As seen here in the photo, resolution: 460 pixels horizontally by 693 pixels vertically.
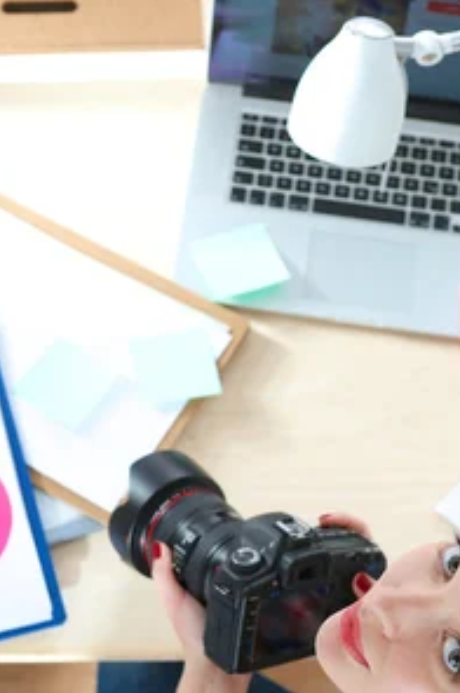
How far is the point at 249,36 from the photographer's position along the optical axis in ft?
4.34

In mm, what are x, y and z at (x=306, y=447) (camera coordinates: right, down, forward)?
(68, 90, 1235)

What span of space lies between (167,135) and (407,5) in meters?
0.26

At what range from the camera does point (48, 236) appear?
130 centimetres

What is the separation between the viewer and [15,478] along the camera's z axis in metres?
1.19

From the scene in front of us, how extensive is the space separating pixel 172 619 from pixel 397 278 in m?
0.40

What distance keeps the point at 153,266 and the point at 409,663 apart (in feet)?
1.68

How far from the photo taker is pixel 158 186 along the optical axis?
4.40 feet

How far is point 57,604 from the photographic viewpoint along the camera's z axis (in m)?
1.15

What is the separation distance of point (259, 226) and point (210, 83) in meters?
0.16

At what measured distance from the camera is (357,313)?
1290mm

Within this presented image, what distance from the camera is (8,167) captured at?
1.34 metres

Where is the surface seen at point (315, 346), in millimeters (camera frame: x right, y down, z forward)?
(79, 0, 1283)

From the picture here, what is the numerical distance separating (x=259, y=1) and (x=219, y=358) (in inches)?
13.0

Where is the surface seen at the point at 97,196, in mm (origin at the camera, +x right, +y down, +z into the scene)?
(-127, -143, 1333)

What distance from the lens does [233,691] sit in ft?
3.84

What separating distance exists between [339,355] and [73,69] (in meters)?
0.39

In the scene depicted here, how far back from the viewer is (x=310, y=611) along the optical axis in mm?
1071
